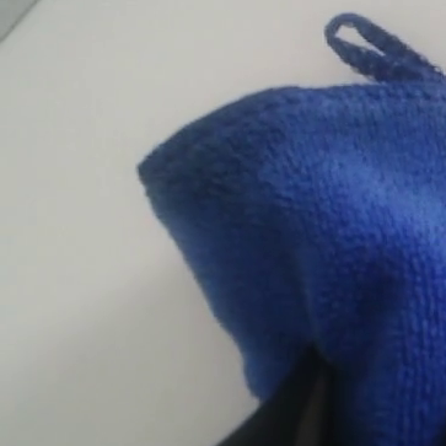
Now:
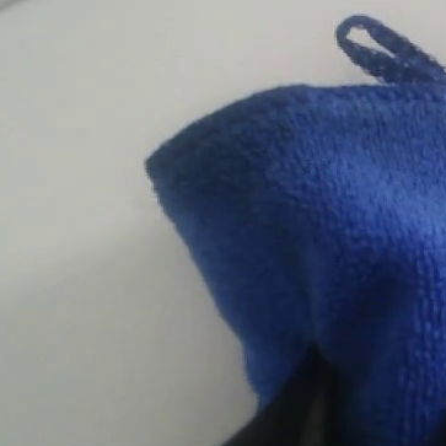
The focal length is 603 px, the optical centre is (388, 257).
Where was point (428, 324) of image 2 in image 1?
moved
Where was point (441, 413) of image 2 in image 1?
moved
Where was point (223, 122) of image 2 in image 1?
moved
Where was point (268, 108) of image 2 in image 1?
moved
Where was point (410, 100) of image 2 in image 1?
moved
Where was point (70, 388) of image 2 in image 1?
hidden
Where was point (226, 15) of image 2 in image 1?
out of view
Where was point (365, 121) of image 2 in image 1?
moved
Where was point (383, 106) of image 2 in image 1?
moved
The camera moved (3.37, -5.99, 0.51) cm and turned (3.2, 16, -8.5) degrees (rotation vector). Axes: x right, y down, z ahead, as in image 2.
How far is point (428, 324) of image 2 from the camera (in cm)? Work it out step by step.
Match in image 1: it moved, so can't triangulate
Depth by eye ≈ 9.8 cm
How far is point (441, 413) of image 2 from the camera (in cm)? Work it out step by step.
Match in image 1: it moved, so can't triangulate
Depth by eye ≈ 9.8 cm
